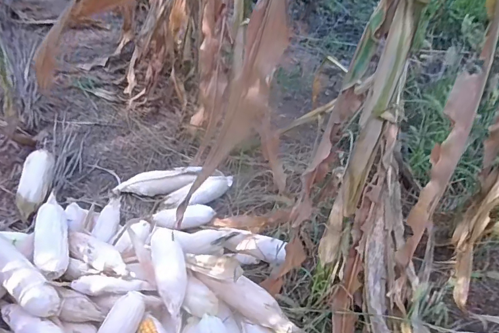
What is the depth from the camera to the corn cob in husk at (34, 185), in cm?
108.6
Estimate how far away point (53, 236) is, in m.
0.87
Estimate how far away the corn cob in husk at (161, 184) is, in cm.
115.9
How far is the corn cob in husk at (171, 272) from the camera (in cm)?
84.6
